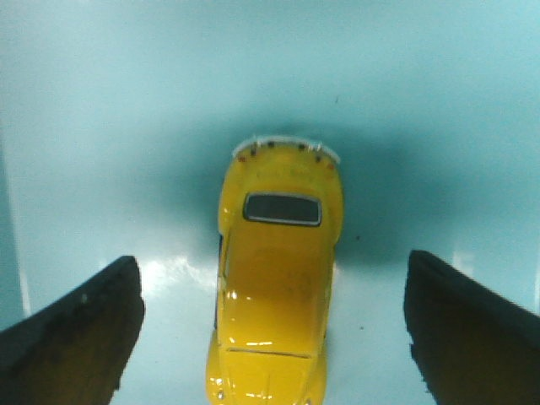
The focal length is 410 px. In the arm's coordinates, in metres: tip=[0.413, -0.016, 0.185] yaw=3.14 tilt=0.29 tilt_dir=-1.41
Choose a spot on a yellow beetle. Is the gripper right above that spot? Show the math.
Yellow beetle: at (280, 219)
Where the gripper would land: (270, 281)
Offset right in the picture ≈ 0.002 m
Offset up in the picture ≈ 0.019 m
Picture right, in the arm's axes = (cos(yaw), sin(yaw)) = (cos(3.14), sin(3.14)) = (-1.000, 0.002)
Picture up, in the arm's axes = (-sin(yaw), cos(yaw)) = (-0.002, -1.000)
Move = offset right · picture right + offset up · picture up = 0.002 · (-1.000, 0.002) + 0.019 · (-0.002, -1.000) = (-0.002, -0.019) m
Target = tip + move = (0.413, -0.016) + (-0.002, -0.019) = (0.411, -0.035) m
Distance to move = √((-0.002)² + (-0.019)²) = 0.019 m
Lined up (within 0.02 m)? 0.019 < 0.02, so yes
